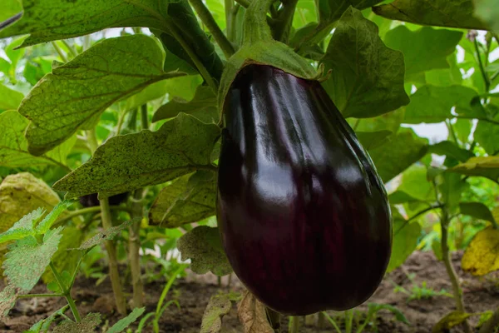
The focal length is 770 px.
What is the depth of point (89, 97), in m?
0.626
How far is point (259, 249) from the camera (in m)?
0.507
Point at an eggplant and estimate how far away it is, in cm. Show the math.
Position in the image: (298, 196)
Edges: (256, 64), (333, 309)
Apparent size = sqrt((333 - 256)**2 + (309 - 64)**2) = 257 px
Actual size ~ 17.0 cm
Depth = focal length * actual size / apparent size = 770 * 17.0 / 257 = 50.9 cm
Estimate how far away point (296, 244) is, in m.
0.497
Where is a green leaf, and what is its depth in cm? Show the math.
Position in the image: (89, 87)
Edges: (26, 132), (157, 44)
Apparent size = sqrt((157 - 26)**2 + (132 - 44)**2) = 158 px
Actual size ~ 12.6 cm
Depth = focal length * actual size / apparent size = 770 * 12.6 / 158 = 61.4 cm
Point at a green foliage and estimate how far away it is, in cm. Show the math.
Position in the image: (363, 69)
Edges: (344, 12), (378, 115)
Apparent size = sqrt((378 - 344)**2 + (115 - 12)**2) = 108 px
Actual size ~ 8.5 cm
Depth = focal length * actual size / apparent size = 770 * 8.5 / 108 = 60.6 cm
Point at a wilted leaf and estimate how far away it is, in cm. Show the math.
Position in the image: (145, 158)
Edges: (55, 188), (219, 131)
Apparent size = sqrt((219 - 55)**2 + (188 - 131)**2) = 174 px
Actual size ~ 12.6 cm
Depth = focal length * actual size / apparent size = 770 * 12.6 / 174 = 55.8 cm
